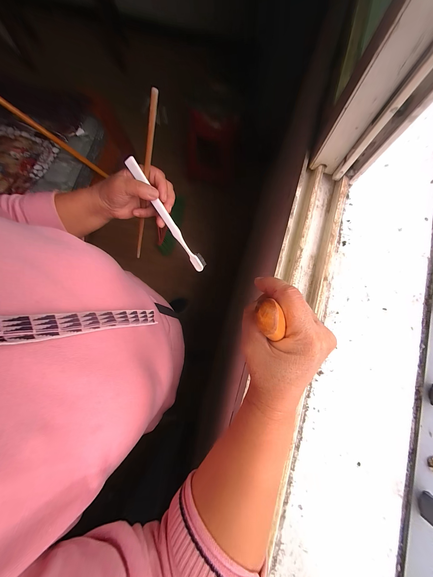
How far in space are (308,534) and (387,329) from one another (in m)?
0.286

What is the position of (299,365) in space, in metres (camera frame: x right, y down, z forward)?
(0.062, 0.057, 0.156)

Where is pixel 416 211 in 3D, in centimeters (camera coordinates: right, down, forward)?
(33.7, -13.0, 35.3)

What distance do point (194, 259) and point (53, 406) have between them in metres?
0.245

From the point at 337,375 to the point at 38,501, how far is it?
13.16 inches

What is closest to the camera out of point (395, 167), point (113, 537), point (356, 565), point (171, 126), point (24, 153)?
point (113, 537)

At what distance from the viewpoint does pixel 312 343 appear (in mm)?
150

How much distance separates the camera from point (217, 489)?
0.578 ft

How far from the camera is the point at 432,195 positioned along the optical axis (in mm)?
360

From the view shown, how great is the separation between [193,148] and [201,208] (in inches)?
13.24

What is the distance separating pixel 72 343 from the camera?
193mm

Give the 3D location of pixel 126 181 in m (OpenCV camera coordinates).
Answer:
(-0.122, -0.146, 0.284)

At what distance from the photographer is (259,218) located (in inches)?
53.87

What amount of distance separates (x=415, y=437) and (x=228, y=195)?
1327 mm

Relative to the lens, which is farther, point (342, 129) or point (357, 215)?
point (357, 215)

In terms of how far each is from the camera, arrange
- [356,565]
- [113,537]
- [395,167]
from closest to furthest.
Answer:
[113,537], [356,565], [395,167]

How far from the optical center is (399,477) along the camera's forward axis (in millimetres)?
276

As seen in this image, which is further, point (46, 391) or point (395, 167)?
point (395, 167)

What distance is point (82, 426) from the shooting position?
182 millimetres

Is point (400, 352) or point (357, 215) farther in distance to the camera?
point (357, 215)

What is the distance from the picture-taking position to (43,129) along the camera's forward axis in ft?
2.430

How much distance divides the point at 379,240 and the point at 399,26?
242 millimetres

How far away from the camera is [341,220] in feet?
1.108
